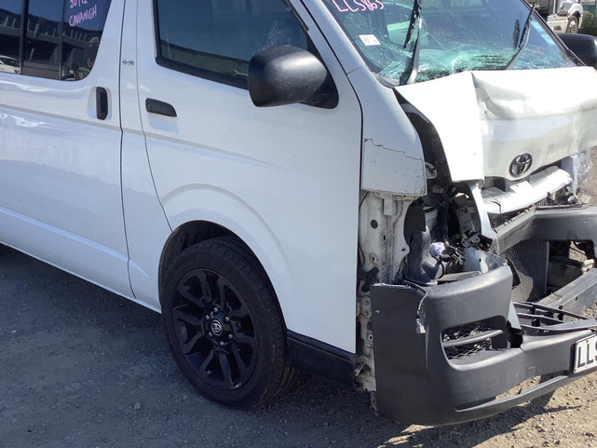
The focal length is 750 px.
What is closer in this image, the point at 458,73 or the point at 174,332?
the point at 458,73

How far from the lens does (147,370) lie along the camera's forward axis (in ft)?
13.5

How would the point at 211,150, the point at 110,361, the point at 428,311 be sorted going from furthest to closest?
1. the point at 110,361
2. the point at 211,150
3. the point at 428,311

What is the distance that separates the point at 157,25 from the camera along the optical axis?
3577 mm

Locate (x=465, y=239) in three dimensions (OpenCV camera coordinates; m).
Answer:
(0.68, 0.06, 3.10)

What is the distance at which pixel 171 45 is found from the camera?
3.52 m

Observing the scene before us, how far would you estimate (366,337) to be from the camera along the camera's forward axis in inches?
121

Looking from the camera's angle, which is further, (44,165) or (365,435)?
(44,165)

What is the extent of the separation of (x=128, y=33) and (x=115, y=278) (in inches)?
53.1

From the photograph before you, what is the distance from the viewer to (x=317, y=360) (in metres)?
3.19

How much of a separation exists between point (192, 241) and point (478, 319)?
5.03ft

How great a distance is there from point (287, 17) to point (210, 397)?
1.86 m

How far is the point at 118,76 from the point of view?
373 centimetres

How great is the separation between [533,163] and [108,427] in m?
2.29

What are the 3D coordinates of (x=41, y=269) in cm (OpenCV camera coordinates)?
(-195, 35, 569)

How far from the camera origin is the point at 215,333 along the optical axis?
3.65 meters

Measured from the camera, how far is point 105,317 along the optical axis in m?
4.83

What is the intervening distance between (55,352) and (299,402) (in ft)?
4.97

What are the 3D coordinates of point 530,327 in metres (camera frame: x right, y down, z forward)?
(0.95, 0.42, 3.17)

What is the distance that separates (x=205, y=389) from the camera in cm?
375

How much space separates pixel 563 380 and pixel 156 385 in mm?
1994

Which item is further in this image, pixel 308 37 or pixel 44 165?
pixel 44 165

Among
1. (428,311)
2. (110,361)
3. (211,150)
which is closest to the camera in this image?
(428,311)
